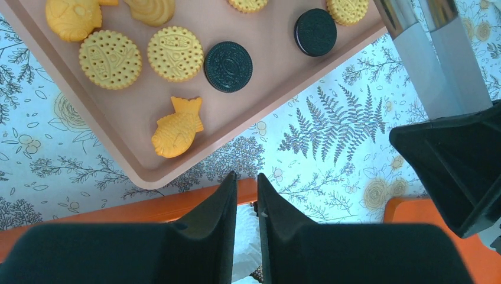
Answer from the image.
Prompt: Does the hand show up to the left of the fish-shaped cookie located at (172, 138) in the frame?
A) No
B) Yes
Response: A

Prompt: Which way must the black cookie located at (228, 61) move to reach the tray located at (120, 113), left or right?
A) right
B) left
Response: B

Prompt: Is the black cookie located at (228, 61) located up or down from the fish-shaped cookie located at (172, 138), as seen in the picture?
A) down
B) up
Response: B

Prompt: Moving the tray located at (120, 113) toward the black cookie located at (228, 61): up or down, as seen in the picture?
A) up
B) down
Response: A

